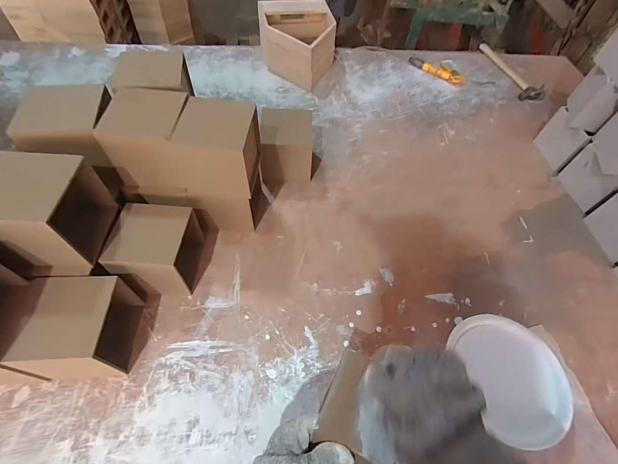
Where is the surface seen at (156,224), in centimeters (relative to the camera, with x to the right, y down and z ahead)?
(-26.8, -1.3, 55.4)

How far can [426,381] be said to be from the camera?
29.3 cm

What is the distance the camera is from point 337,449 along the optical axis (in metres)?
0.314

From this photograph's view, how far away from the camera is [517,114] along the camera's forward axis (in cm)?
91.4

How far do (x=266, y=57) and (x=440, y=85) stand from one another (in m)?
0.534

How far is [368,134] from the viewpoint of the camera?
813mm

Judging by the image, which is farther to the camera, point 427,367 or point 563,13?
point 563,13

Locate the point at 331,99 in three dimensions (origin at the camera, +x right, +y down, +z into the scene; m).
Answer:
(0.065, -0.380, 0.885)

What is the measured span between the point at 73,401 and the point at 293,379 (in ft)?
1.034

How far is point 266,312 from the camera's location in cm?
54.3

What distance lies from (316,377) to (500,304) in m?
0.365

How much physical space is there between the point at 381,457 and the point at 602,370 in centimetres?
45.7

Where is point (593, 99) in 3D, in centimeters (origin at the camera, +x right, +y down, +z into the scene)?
(62.3, -29.1, 66.8)

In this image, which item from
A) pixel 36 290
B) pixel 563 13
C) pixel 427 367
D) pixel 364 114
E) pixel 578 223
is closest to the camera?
pixel 427 367

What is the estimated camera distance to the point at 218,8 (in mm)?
2190

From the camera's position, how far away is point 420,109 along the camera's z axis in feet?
2.902

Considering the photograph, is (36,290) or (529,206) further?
(529,206)

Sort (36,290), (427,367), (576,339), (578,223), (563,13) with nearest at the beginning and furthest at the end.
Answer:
1. (427,367)
2. (36,290)
3. (576,339)
4. (578,223)
5. (563,13)

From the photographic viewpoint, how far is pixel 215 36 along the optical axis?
6.907 ft

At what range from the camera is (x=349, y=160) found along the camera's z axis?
75.7cm

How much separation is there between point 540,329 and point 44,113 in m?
0.863

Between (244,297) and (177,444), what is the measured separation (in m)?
0.224

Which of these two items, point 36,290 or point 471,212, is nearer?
point 36,290
